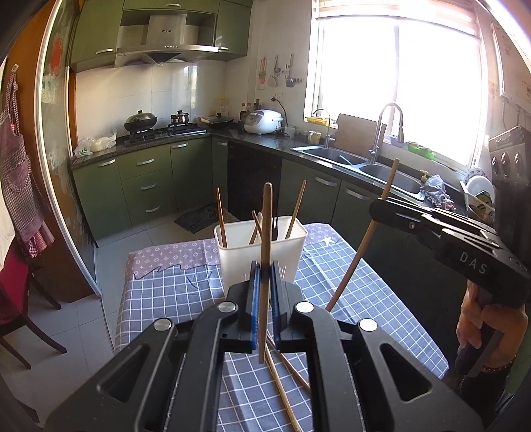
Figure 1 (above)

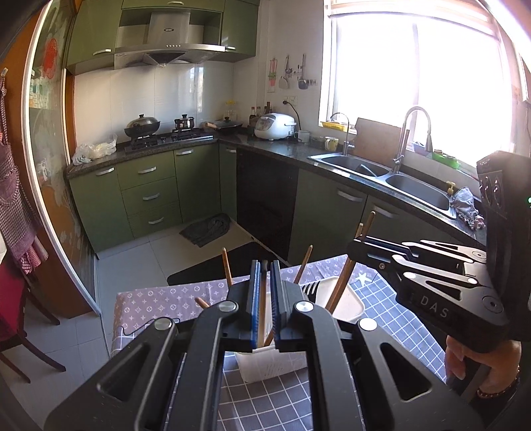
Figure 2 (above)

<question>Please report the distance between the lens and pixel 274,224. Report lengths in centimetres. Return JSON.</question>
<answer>{"estimate_cm": 137.3}</answer>
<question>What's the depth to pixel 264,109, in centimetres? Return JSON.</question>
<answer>{"estimate_cm": 171.0}</answer>
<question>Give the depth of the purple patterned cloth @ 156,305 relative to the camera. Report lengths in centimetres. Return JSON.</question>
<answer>{"estimate_cm": 34.0}</answer>
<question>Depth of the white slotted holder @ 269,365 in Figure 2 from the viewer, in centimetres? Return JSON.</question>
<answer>{"estimate_cm": 18.6}</answer>
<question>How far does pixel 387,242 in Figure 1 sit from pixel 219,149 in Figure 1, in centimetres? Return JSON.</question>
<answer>{"estimate_cm": 147.6}</answer>
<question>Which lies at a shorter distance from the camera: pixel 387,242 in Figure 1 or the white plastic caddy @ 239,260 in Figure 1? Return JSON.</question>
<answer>{"estimate": "white plastic caddy @ 239,260 in Figure 1"}</answer>
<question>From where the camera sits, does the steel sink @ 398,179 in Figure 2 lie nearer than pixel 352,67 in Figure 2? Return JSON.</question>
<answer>{"estimate": true}</answer>
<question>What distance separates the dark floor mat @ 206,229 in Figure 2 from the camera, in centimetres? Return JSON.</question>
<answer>{"estimate_cm": 178.7}</answer>
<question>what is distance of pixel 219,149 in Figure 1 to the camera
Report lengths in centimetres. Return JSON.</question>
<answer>{"estimate_cm": 168.2}</answer>
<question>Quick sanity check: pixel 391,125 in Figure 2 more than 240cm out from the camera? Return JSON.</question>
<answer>{"estimate": false}</answer>
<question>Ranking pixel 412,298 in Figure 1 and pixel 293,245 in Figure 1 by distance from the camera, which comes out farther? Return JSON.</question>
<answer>{"estimate": "pixel 412,298 in Figure 1"}</answer>
